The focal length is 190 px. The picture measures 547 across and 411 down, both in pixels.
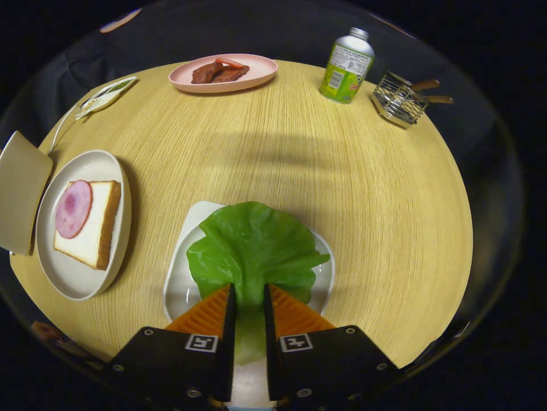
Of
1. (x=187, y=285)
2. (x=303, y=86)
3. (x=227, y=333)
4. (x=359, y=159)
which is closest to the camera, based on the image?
(x=227, y=333)

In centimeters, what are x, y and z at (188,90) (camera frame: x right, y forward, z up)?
(-12.4, 21.9, 21.2)

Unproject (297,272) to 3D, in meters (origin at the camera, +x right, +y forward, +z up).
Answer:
(0.021, 0.142, -0.062)

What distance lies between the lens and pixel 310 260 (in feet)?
0.48

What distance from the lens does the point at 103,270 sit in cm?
12.1

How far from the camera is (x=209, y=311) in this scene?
94 mm

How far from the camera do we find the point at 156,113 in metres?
0.22

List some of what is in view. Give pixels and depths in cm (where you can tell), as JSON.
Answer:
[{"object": "white tray", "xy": [177, 285], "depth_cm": 13.8}, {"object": "wire rack", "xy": [398, 103]}, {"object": "green bottle", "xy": [347, 65]}, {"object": "beige toaster", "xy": [16, 191]}, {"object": "bread slice", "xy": [94, 228], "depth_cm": 12.4}, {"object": "pale plate", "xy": [77, 279]}]

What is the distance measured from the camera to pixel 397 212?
19.4 centimetres

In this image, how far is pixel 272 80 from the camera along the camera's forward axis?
0.27 metres

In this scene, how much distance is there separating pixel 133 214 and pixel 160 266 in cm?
7.4

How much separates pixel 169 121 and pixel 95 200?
0.537 feet

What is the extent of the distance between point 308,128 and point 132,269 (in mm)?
281

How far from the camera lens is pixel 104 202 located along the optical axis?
136 millimetres

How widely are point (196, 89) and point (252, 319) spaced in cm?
33.2

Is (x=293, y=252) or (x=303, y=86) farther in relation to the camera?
(x=303, y=86)

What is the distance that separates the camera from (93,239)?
0.12 metres

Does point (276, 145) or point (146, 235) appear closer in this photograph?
point (146, 235)
